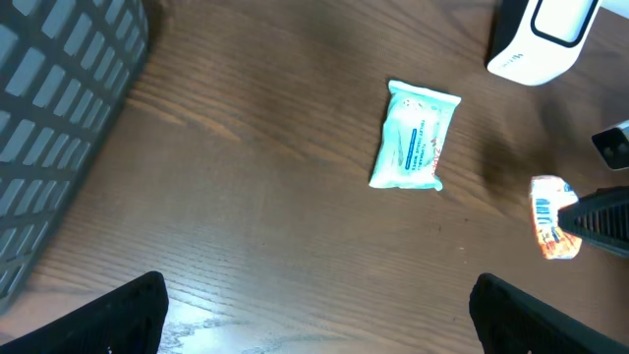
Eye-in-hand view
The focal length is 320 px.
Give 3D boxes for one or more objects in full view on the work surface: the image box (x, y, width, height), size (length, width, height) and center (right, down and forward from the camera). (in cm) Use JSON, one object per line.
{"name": "light blue packet", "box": [370, 81, 91, 110], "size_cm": [12.4, 8.1, 3.7], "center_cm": [11.6, -4.4, 37.6]}

